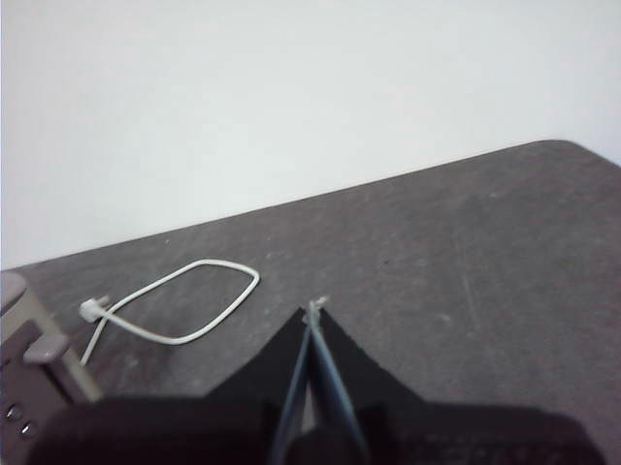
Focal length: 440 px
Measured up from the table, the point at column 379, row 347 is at 0 cm.
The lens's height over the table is 33 cm.
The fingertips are 24 cm off the table.
